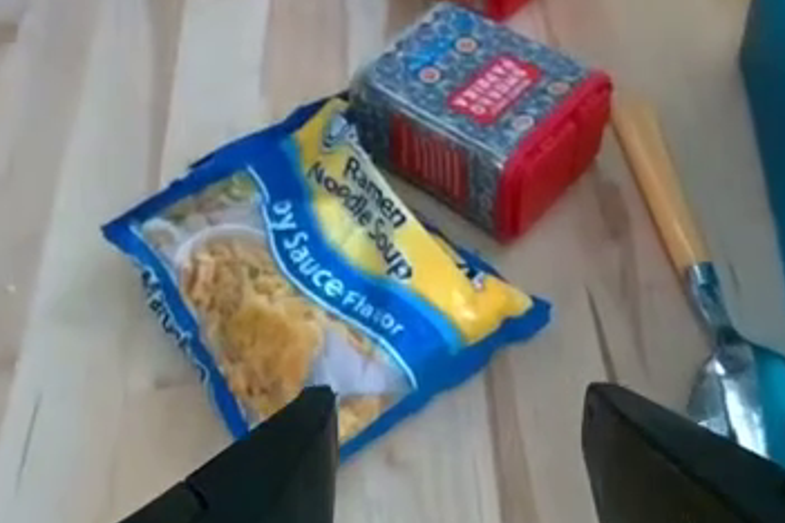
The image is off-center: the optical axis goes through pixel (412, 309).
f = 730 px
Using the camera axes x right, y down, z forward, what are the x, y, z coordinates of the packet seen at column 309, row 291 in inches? -1.3, -0.2, 9.7
